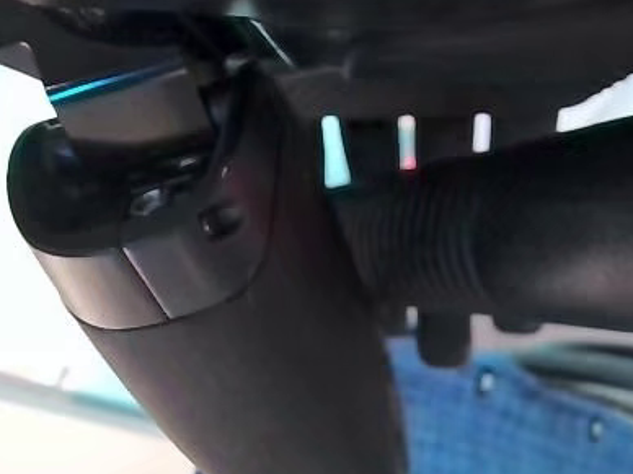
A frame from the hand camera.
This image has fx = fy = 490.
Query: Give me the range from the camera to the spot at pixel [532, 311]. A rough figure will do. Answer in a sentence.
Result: The range from the camera to the spot at pixel [532, 311] is 72 mm.
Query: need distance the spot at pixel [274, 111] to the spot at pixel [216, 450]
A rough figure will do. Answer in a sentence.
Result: Measured point to point, the spot at pixel [274, 111] and the spot at pixel [216, 450] are 49 mm apart.
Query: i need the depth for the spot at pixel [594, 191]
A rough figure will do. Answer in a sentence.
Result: The z-distance from the camera to the spot at pixel [594, 191] is 64 mm.
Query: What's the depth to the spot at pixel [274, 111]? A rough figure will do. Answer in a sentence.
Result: The spot at pixel [274, 111] has a depth from the camera of 65 mm.
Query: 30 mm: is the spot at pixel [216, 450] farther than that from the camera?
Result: Yes.
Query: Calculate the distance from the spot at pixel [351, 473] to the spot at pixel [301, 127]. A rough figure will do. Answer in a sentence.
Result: Between the spot at pixel [351, 473] and the spot at pixel [301, 127], the distance is 56 mm.
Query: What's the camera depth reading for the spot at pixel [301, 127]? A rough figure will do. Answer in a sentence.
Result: From the lens, the spot at pixel [301, 127] is about 70 mm away.
